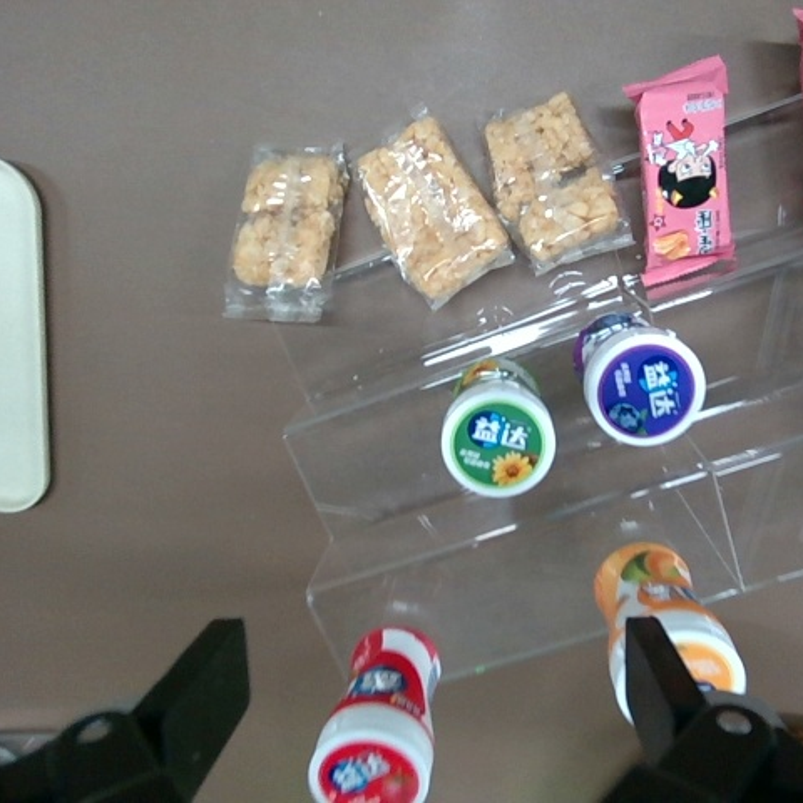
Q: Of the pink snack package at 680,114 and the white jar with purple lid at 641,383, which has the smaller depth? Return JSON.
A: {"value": "white jar with purple lid"}
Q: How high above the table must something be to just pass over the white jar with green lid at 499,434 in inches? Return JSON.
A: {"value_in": 7}
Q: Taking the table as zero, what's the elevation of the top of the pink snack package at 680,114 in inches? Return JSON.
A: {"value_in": 3}
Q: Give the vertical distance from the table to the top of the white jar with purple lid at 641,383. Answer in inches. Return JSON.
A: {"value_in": 7}
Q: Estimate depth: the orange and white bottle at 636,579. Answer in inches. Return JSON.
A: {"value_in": 12}
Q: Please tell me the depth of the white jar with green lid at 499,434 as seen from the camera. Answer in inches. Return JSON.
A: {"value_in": 12}
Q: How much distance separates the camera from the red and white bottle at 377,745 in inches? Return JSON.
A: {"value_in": 11}
